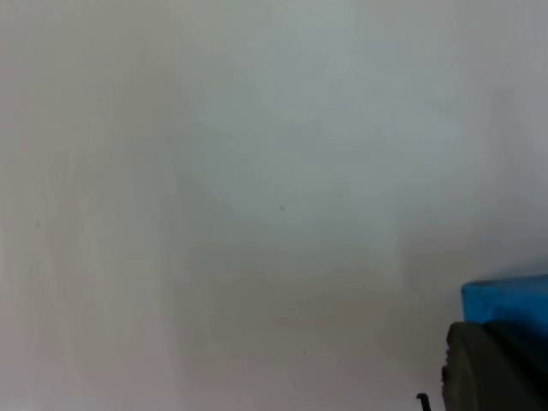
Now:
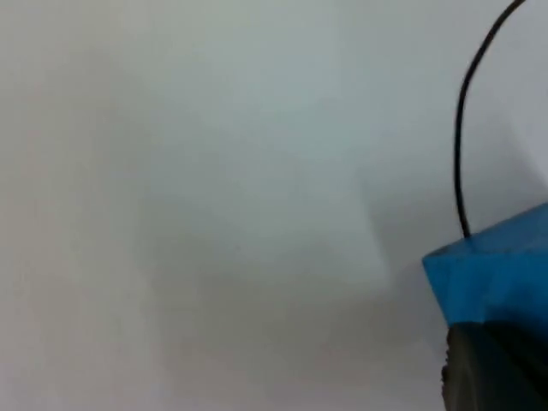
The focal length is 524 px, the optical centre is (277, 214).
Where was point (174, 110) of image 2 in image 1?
[505, 116]
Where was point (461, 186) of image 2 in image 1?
out of view
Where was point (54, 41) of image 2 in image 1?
[409, 44]
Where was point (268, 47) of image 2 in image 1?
out of view
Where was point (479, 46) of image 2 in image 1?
out of view
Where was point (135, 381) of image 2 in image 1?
hidden
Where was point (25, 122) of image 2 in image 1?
[382, 117]
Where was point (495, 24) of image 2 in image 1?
out of view
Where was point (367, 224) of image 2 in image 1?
out of view
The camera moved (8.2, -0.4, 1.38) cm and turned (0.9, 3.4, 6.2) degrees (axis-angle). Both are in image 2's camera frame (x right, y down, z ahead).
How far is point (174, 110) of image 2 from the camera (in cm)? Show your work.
Same point in image 1: (505, 116)
Lens distortion: small
Corrected for the turn = (505, 116) rotated by (-0.9, -3.4, -6.2) degrees = (457, 105)
Parallax in x = 457 − 174 = 283 px
Pixels from centre = 457 − 277 = 180 px
Depth = (focal length × move right − pixels from centre × move ahead) ÷ parallax = (524 × 8.2 − 180 × 1.38) ÷ 283 = (4296.8 − 248.4) ÷ 283 = 4048.4 ÷ 283 = 14.3 cm
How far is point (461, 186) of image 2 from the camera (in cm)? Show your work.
Same point in image 1: out of view, so can't triangulate
Depth by eye ≈ 16.2 cm
